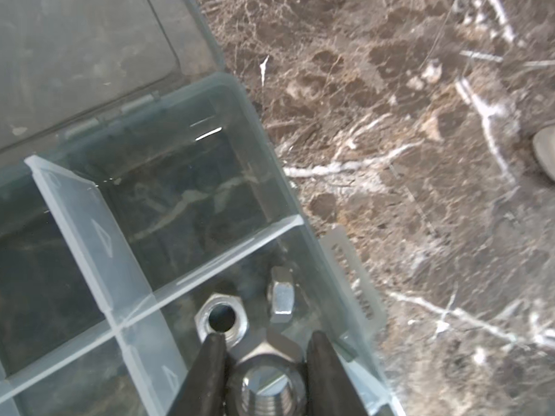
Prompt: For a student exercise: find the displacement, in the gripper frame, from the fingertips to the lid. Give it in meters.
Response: 0.138 m left; 0.084 m up; 0.130 m forward

